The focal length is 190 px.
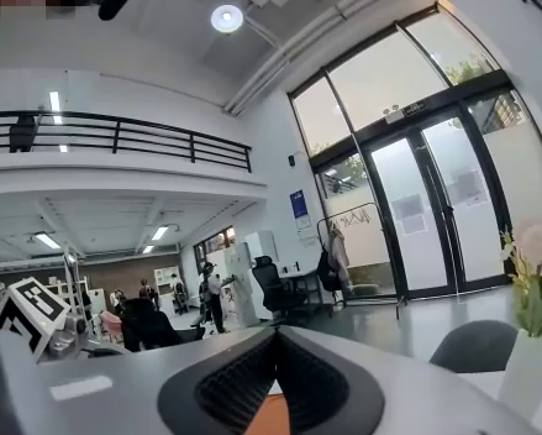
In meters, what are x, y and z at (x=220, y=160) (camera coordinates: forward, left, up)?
(3.437, 0.957, 1.094)

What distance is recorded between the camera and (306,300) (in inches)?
99.10

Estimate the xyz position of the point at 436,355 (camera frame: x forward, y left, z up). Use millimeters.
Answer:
(355, -503, -408)

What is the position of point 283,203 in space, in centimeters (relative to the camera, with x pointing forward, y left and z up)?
(336.9, -22.3, 26.0)

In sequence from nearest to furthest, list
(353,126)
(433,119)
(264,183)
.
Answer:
(433,119)
(353,126)
(264,183)

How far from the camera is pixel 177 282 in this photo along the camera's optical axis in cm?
543.9

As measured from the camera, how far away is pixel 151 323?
1219mm

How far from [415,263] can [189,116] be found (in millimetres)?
4491

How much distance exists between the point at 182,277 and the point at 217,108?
5.050m

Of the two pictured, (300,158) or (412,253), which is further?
(300,158)

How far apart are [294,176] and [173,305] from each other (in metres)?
5.032

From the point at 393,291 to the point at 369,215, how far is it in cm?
115.6

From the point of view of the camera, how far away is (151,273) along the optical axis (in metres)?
5.158

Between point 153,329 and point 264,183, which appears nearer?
point 153,329

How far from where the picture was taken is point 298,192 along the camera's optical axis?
3.146 metres

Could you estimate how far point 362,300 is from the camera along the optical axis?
255.1 centimetres

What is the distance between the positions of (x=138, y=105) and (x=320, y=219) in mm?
3631

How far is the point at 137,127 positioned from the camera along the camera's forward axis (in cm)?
248.2

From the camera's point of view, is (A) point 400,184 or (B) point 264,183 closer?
(A) point 400,184

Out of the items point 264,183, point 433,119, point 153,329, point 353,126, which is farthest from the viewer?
point 264,183

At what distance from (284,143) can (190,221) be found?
304.7 centimetres

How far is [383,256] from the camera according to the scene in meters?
2.364

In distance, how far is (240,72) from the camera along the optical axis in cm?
387.5
